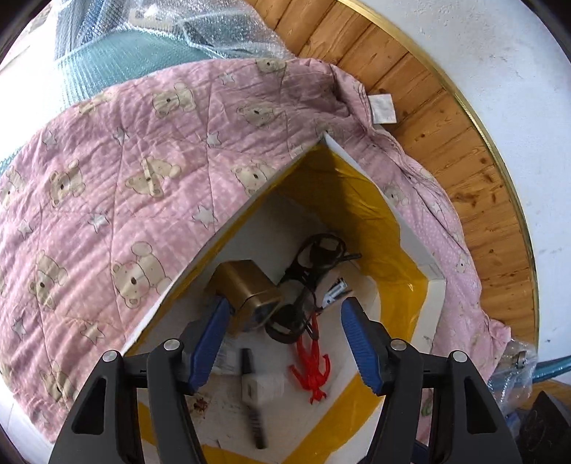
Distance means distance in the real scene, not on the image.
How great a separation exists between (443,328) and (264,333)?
1.351 feet

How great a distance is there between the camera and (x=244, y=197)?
0.255 meters

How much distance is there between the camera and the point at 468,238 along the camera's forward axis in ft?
1.406

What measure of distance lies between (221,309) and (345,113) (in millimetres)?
443

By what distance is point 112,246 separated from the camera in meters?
0.183

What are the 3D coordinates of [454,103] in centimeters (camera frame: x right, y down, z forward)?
(31.5, -24.5, 27.9)

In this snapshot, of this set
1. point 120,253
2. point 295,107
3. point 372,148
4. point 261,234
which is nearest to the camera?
point 120,253

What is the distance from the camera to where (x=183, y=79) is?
0.809ft

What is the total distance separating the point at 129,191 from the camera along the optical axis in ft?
0.687

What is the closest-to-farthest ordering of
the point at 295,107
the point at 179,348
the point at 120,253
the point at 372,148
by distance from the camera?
the point at 179,348, the point at 120,253, the point at 295,107, the point at 372,148

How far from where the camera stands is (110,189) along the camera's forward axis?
20.1 centimetres

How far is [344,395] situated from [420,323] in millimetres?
124

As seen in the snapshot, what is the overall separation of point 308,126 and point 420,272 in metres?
0.282

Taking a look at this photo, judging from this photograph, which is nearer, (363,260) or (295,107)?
(363,260)

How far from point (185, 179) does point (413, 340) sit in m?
0.315

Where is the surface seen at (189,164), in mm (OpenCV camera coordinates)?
(-116, -83, 248)

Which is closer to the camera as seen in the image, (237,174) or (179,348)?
(179,348)

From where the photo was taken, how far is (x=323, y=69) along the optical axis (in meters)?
0.349

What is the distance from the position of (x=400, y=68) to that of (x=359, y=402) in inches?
20.95

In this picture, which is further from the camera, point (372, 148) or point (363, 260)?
point (372, 148)

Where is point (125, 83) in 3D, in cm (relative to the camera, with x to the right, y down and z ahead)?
(-23.1, -22.0, 21.0)

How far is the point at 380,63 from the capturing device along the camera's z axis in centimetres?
31.8

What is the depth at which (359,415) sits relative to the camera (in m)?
0.167
